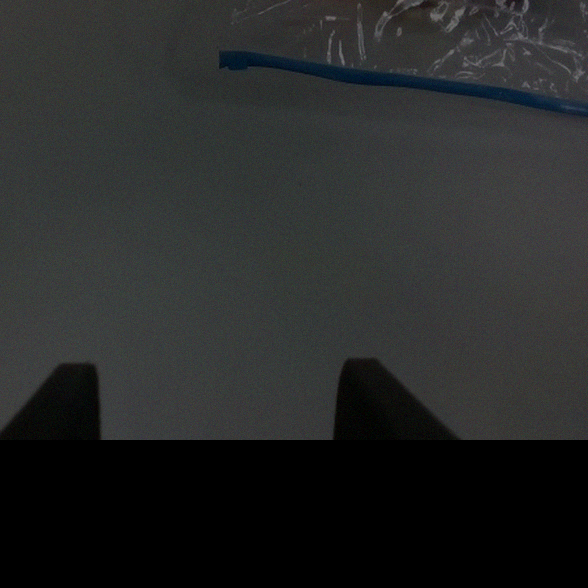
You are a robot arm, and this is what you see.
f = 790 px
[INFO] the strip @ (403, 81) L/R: Right.
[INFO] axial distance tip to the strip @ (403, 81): 40.7 centimeters.
